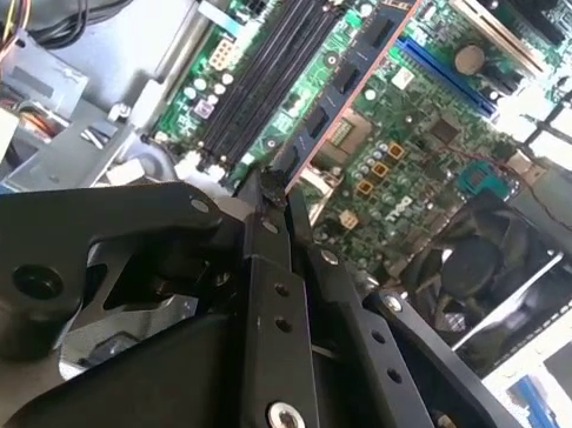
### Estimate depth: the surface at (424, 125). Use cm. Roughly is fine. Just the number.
37

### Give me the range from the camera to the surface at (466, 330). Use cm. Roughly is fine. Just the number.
28

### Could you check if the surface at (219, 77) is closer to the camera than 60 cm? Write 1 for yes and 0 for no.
1

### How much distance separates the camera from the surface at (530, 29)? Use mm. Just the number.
334

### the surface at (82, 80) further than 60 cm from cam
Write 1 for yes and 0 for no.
0

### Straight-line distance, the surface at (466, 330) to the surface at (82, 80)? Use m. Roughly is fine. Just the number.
0.28

